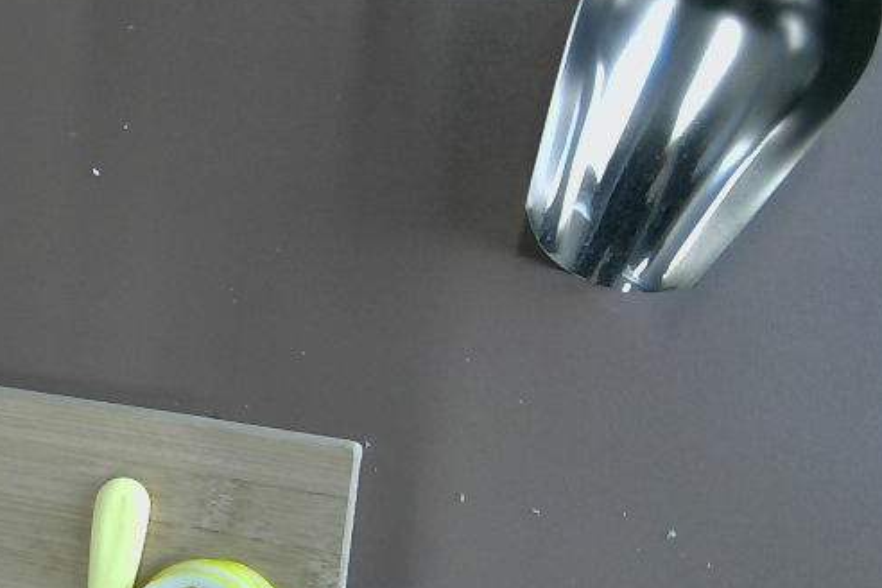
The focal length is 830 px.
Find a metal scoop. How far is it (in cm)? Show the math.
Position in the image: (730, 15)
Endpoints: (566, 44), (827, 119)
Size in the image = √((827 - 566)² + (119 - 44)²) = 272 px
Real size ≈ 9.2 cm
Distance from the camera = focal length × real size / size in the image = 830 × 9.2 / 272 = 28.1 cm
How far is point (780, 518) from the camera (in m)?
0.315
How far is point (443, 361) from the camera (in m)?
0.335
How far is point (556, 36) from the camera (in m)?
0.329
